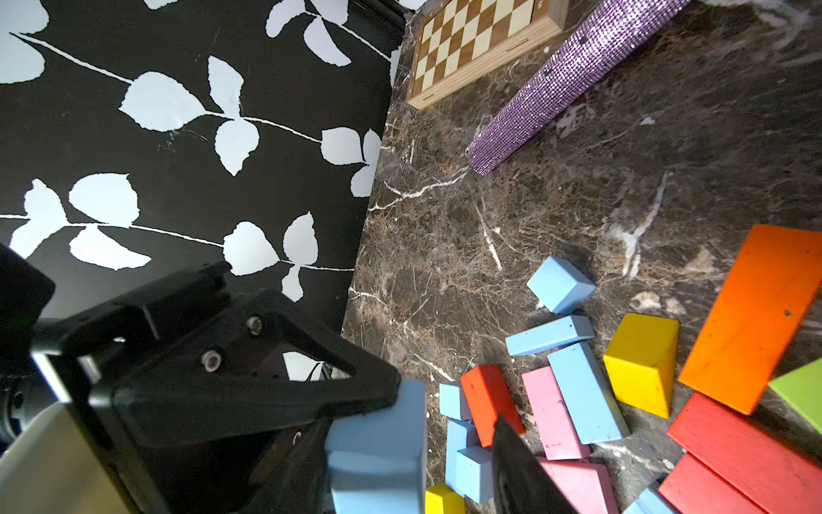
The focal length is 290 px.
Q: What distance is the blue bar from the camera at?
(1) 84 mm
(2) 43 mm
A: (1) 84 mm
Q: I need to line up with the blue bar. How far sideways?
A: left 9 mm
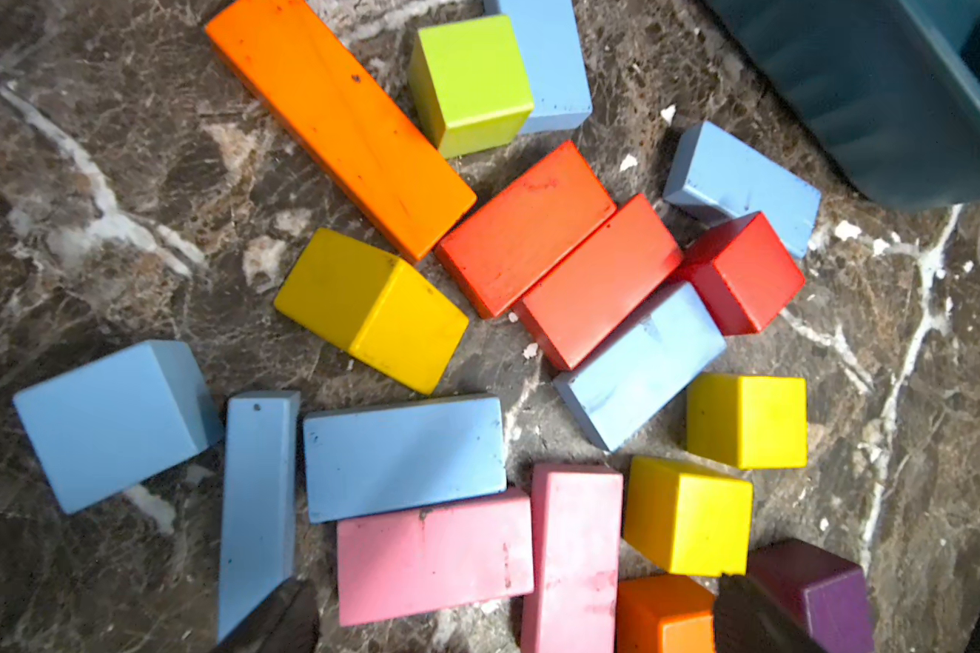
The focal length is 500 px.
Q: What distance is the thin blue bar from the camera at?
(1) 128 mm
(2) 70 mm
A: (1) 128 mm
Q: I need to line up with the thin blue bar. How far sideways?
(1) right 64 mm
(2) left 64 mm
A: (2) left 64 mm
